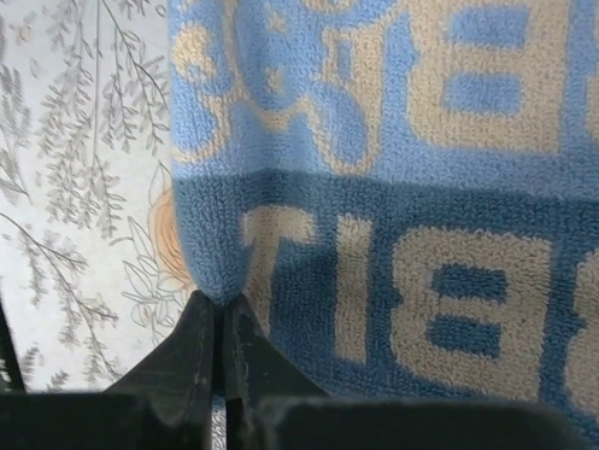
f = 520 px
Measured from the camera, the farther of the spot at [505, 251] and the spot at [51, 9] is the spot at [51, 9].
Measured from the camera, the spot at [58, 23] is 20.5 cm away.
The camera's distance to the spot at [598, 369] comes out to 12.3 cm.
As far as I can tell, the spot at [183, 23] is 13.9 cm from the camera.
